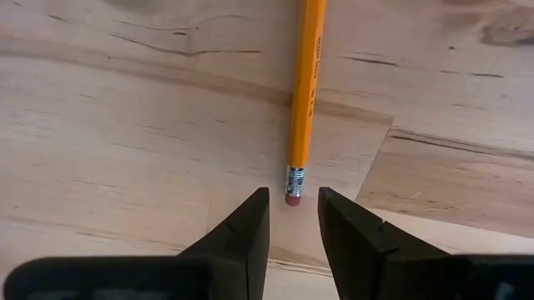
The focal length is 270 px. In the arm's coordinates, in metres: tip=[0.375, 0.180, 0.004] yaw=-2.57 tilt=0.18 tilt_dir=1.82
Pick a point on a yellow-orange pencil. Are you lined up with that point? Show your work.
Yellow-orange pencil: at (294, 186)
Going straight down, the gripper lands at: (298, 191)
Gap right in the image ≈ -0.002 m
Gap up in the image ≈ 0.002 m
Image right, in the arm's axes = (cos(yaw), sin(yaw)) = (cos(-2.57), sin(-2.57)) = (-0.841, -0.541)
Image up, in the arm's axes = (-sin(yaw), cos(yaw)) = (0.541, -0.841)
Move = gap right × image right + gap up × image up = -0.002 × (-0.841, -0.541) + 0.002 × (0.541, -0.841) = (0.003, -0.001) m
Goal = tip + move = (0.375, 0.180) + (0.003, -0.001) = (0.378, 0.179) m
Length of the move = √(0.003² + (-0.001)²) = 0.003 m
Lined up (within 0.02 m)? 0.003 < 0.02, so yes
